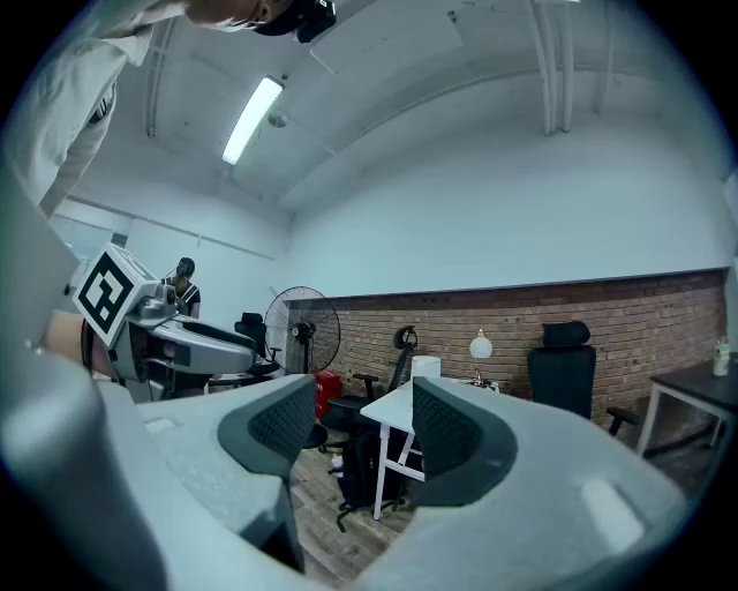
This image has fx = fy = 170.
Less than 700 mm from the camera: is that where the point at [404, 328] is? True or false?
False
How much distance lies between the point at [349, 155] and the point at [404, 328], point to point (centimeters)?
209
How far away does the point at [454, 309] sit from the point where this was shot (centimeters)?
131
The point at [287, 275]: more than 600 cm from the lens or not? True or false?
False
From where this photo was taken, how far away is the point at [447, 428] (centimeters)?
6
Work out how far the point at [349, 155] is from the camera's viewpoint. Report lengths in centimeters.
182
